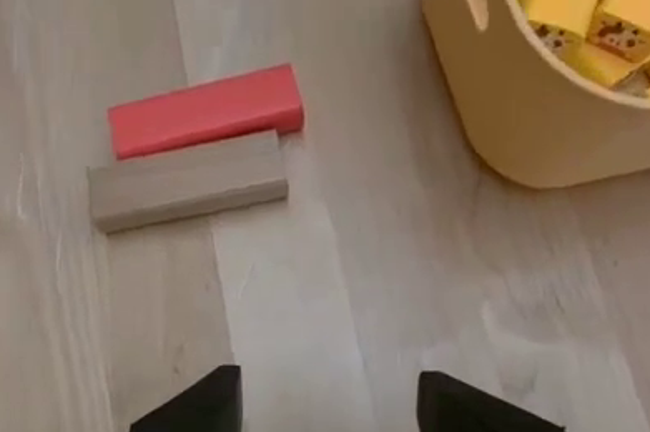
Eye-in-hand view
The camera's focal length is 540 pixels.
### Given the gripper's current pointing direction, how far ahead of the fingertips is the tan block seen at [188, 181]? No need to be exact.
Roughly 117mm

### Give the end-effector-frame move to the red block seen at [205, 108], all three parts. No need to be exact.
40mm left, then 50mm up, then 131mm forward

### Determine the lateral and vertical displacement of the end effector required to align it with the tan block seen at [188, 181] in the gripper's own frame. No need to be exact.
46mm left, then 23mm up

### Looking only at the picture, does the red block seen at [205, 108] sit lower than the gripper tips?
No

